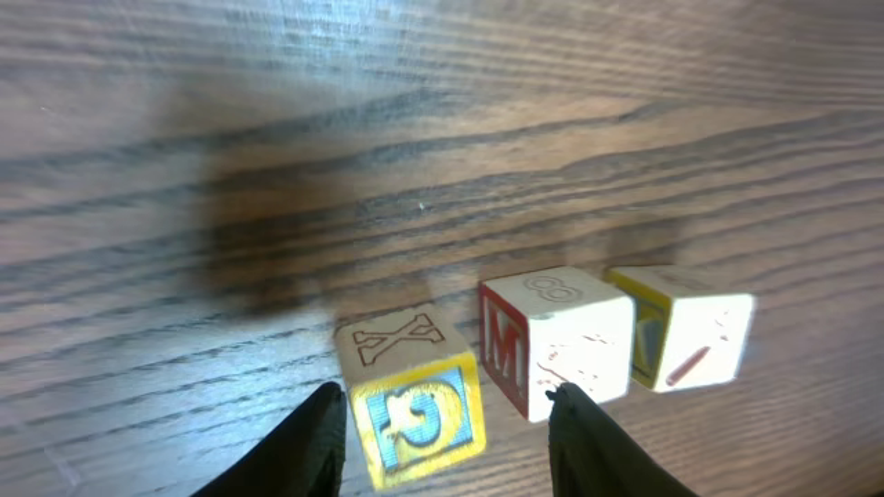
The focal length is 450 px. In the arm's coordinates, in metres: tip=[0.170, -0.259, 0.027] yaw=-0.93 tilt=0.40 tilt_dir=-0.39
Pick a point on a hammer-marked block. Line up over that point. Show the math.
Hammer-marked block: pixel (404, 351)
Where the gripper would land: (428, 390)
Gap right in the picture ≈ -0.004 m
Gap up in the picture ≈ 0.007 m
Picture right, in the arm's axes = (cos(yaw), sin(yaw)) = (cos(-0.93), sin(-0.93)) = (0.598, -0.802)
Picture up, in the arm's axes = (-sin(yaw), cos(yaw)) = (0.802, 0.598)
Move = gap right · picture right + gap up · picture up = -0.004 · (0.598, -0.802) + 0.007 · (0.802, 0.598) = (0.003, 0.007) m
New position = tip + move = (0.170, -0.259) + (0.003, 0.007) = (0.173, -0.252) m
Length of the move = √(0.003² + 0.007²) = 0.008 m
Lined up before the move (within 0.02 m)? 0.008 < 0.02, so yes
